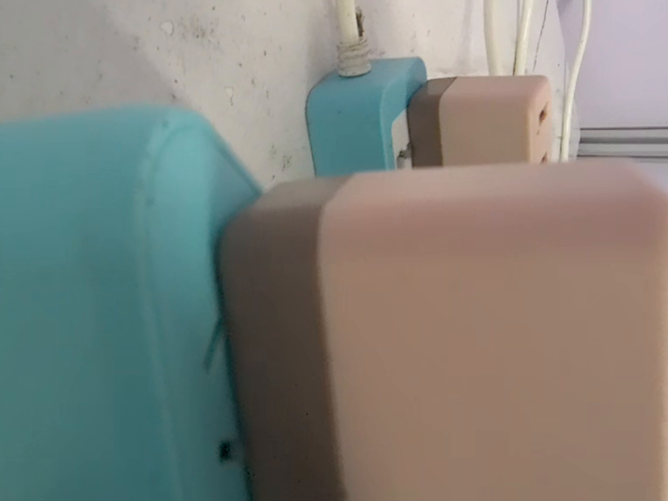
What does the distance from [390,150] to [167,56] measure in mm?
101

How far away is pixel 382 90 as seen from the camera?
227 millimetres

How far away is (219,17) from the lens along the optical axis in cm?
18.4

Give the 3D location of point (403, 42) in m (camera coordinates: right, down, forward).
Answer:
(0.032, -0.101, 0.317)

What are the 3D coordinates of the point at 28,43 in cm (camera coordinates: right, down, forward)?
(-7.1, -4.5, 12.3)

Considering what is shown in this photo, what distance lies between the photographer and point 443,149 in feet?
0.811

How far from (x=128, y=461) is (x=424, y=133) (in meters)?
0.205

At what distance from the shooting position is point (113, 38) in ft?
0.477

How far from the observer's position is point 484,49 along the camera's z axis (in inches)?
17.39

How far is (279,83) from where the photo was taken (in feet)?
0.717

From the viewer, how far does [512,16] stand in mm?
492

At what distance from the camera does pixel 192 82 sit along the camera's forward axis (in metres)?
0.176

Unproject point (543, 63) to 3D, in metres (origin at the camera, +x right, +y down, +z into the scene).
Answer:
(0.184, -0.164, 0.606)

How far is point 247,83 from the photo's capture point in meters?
0.201
